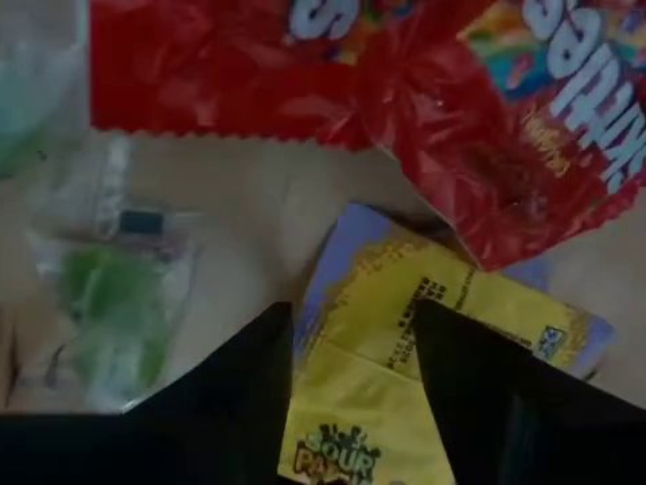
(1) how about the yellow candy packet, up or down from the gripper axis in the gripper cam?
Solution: down
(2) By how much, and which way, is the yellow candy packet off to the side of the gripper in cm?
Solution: right: 0.4 centimeters
